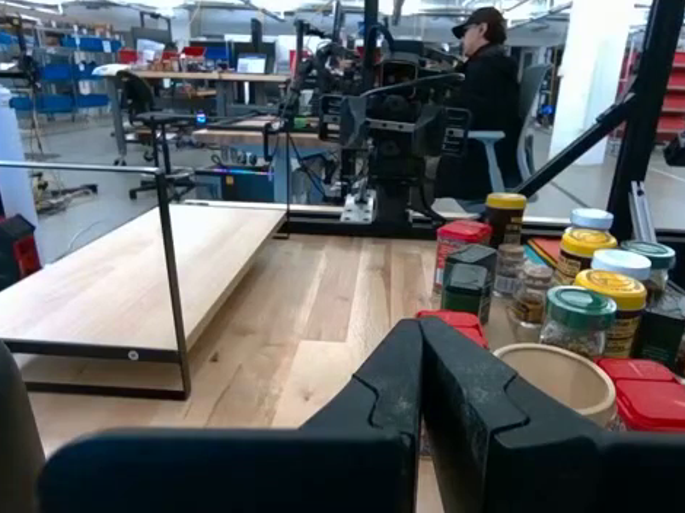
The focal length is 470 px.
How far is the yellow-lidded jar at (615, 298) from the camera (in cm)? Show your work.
True span: about 6.3 cm
Endpoints: (604, 272), (633, 343)
Apparent span = sqrt((633 - 604)^2 + (343 - 272)^2) = 77 px
Depth = focal length * true span / apparent span = 470 * 6.3 / 77 = 38.5 cm
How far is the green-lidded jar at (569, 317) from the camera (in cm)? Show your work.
True span: about 4.3 cm
Endpoints: (546, 310), (608, 329)
Apparent span = sqrt((608 - 546)^2 + (329 - 310)^2) = 65 px
Depth = focal length * true span / apparent span = 470 * 4.3 / 65 = 31.1 cm
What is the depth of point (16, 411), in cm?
15.1
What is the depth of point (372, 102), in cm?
58.0
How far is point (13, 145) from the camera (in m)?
2.564
